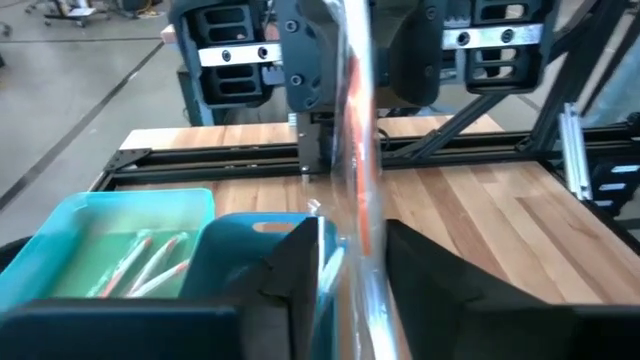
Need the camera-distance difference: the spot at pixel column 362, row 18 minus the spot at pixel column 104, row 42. -412.8 cm
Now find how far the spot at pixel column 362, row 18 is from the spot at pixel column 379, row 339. 9.9 cm
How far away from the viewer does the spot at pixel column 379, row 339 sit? 10.3 cm
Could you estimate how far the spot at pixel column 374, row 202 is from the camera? 9.9 cm
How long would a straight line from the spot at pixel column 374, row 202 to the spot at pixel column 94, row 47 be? 518.5 cm
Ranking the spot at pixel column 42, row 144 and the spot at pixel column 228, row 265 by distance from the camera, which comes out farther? The spot at pixel column 42, row 144
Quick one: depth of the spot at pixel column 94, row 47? 404.8 cm
